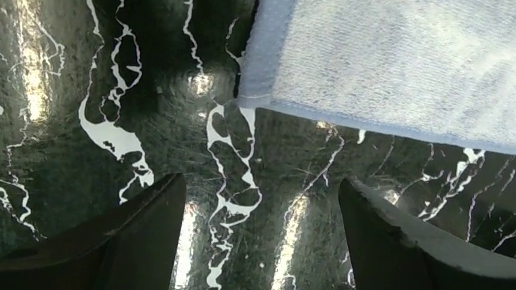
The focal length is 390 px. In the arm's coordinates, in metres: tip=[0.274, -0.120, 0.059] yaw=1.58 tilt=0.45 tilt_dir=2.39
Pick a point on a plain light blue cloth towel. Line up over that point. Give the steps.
Plain light blue cloth towel: pixel (422, 17)
Where the gripper would land: (232, 127)
Gap right in the image ≈ 0.095 m
Gap up in the image ≈ 0.047 m
Image right, in the arm's axes = (cos(yaw), sin(yaw)) = (cos(1.58), sin(1.58)) = (-0.009, 1.000)
Image up, in the arm's axes = (-sin(yaw), cos(yaw)) = (-1.000, -0.009)
Move = gap right × image right + gap up × image up = 0.095 × (-0.009, 1.000) + 0.047 × (-1.000, -0.009) = (-0.048, 0.095) m
New position = tip + move = (0.274, -0.120) + (-0.048, 0.095) = (0.226, -0.025) m
Distance to move = √((-0.048)² + 0.095²) = 0.106 m
Lined up to begin with (within 0.02 m)? 0.106 ≥ 0.02, so no
